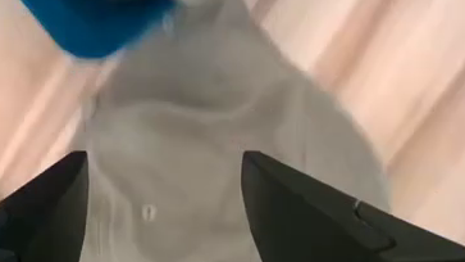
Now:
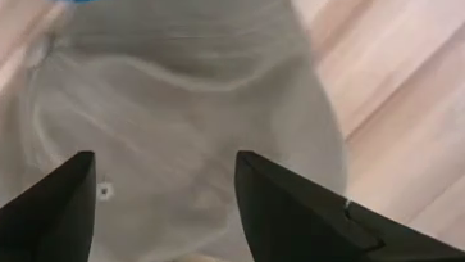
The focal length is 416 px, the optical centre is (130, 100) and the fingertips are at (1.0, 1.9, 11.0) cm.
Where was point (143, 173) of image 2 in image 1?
[178, 195]
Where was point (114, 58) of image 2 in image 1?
[143, 104]
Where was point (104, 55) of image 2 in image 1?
[135, 103]
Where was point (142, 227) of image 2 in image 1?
[180, 243]
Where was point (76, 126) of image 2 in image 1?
[120, 160]
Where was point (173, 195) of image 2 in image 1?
[206, 213]
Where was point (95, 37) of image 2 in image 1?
[128, 91]
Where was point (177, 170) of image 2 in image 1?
[207, 190]
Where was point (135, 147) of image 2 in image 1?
[168, 172]
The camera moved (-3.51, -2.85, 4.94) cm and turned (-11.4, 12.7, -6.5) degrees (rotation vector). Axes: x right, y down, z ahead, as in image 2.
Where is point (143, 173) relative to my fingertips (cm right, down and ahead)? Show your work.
Match in image 1: (178, 195)
Lens distortion: small
Corrected for the turn = (178, 195) rotated by (11.4, -12.7, 6.5) degrees = (79, 110)
Disparity in x = 79 − 143 = -64 px
Pixels from centre = 79 − 130 = -51 px
Depth = (focal length × move right − pixels from centre × move ahead) ÷ disparity = (416 × (-3.51) − (-51) × 4.94) ÷ (-64) = (-1460.16 − (-251.94)) ÷ (-64) = -1208.22 ÷ (-64) = 18.9 cm
Right of the camera = (x − centre x) × depth ÷ focal length = (143 − 130) × 18.9 ÷ 416 = 0.6 cm
Down from the camera = (y − centre y) × depth ÷ focal length = (173 − 100) × 18.9 ÷ 416 = 3.3 cm
Offset = (right, down, depth) − fingertips = (0.6, 3.3, 18.9) − (1.0, 1.9, 11.0) = (-0.4, 1.4, 7.9) cm
Between the fingers? no
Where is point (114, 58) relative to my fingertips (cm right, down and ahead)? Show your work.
Match in image 1: (143, 104)
Lens distortion: small
Corrected for the turn = (143, 104) rotated by (11.4, -12.7, 6.5) degrees = (53, 16)
Disparity in x = 53 − 114 = -61 px
Pixels from centre = 53 − 130 = -77 px
Depth = (focal length × move right − pixels from centre × move ahead) ÷ disparity = (416 × (-3.51) − (-77) × 4.94) ÷ (-61) = (-1460.16 − (-380.38)) ÷ (-61) = -1079.78 ÷ (-61) = 17.7 cm
Right of the camera = (x − centre x) × depth ÷ focal length = (114 − 130) × 17.7 ÷ 416 = -0.7 cm
Down from the camera = (y − centre y) × depth ÷ focal length = (58 − 100) × 17.7 ÷ 416 = -1.8 cm
Offset = (right, down, depth) − fingertips = (-0.7, -1.8, 17.7) − (1.0, 1.9, 11.0) = (-1.7, -3.7, 6.7) cm
Between the fingers? no
